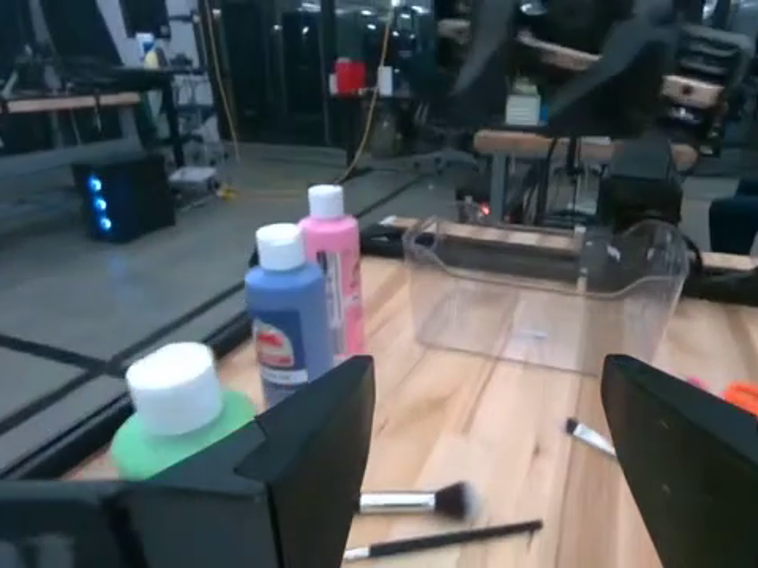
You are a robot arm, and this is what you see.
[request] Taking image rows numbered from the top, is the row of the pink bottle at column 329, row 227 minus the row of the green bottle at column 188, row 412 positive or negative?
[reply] negative
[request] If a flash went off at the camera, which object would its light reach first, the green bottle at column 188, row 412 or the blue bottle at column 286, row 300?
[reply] the green bottle
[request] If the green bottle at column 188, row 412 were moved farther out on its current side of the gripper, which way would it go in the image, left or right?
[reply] left
